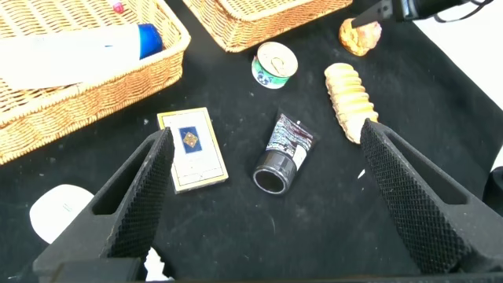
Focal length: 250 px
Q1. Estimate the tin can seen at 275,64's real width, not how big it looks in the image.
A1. About 61 mm, judging by the image.

